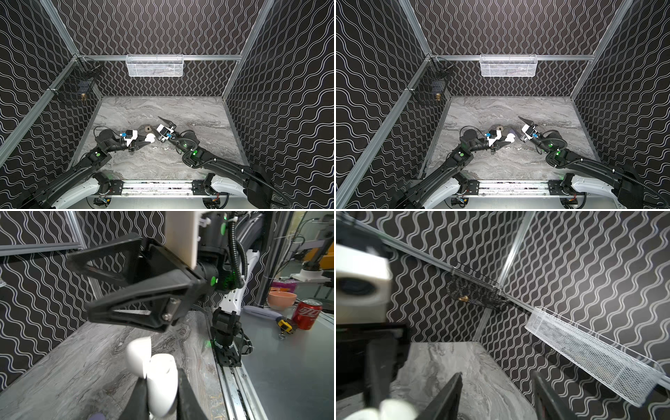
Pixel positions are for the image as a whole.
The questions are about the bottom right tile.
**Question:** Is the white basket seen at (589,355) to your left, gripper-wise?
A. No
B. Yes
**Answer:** A

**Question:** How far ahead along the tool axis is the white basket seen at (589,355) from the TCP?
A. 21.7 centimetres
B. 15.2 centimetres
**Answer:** A

